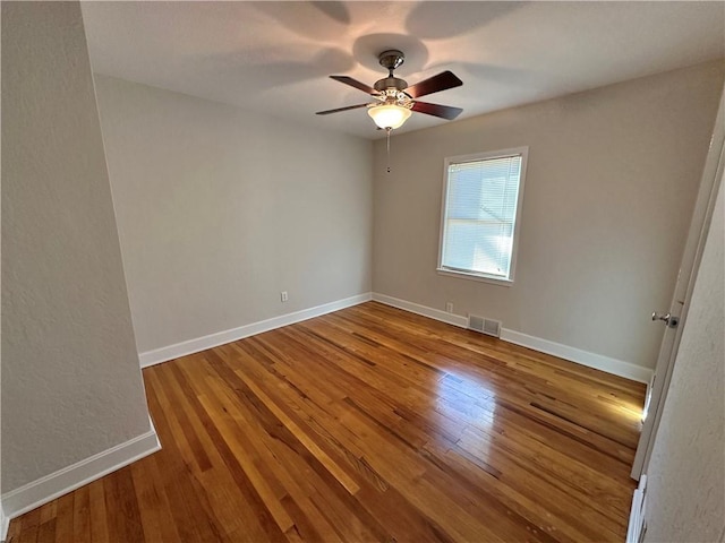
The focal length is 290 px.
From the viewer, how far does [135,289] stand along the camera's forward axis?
264cm

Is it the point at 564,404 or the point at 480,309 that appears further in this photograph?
the point at 480,309

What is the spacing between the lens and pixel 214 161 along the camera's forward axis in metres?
2.91

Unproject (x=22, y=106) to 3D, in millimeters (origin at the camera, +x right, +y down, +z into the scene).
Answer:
(-1425, -690, 1233)

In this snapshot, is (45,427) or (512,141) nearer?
(45,427)

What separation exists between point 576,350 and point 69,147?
392 centimetres

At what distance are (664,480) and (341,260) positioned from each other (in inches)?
143

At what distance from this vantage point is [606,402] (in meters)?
2.25

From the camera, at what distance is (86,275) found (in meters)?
1.45

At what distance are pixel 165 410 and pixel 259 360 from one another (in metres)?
0.85

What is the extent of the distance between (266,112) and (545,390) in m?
3.72

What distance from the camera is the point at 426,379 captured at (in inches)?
99.8

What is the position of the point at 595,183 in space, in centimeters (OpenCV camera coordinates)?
(203, -77, 257)

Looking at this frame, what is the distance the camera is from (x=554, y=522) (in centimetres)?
138

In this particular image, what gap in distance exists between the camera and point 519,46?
1.85m

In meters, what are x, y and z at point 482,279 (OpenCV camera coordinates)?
(1.39, 0.10, 3.43)

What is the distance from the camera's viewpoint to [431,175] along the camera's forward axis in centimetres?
375

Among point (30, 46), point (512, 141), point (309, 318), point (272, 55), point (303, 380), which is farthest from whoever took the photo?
point (309, 318)

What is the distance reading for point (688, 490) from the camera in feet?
2.50

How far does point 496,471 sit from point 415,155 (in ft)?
11.3

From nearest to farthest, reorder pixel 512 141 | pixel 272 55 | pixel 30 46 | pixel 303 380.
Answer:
pixel 30 46 < pixel 272 55 < pixel 303 380 < pixel 512 141

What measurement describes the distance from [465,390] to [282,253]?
2.47m

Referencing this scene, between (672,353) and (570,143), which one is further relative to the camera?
(570,143)
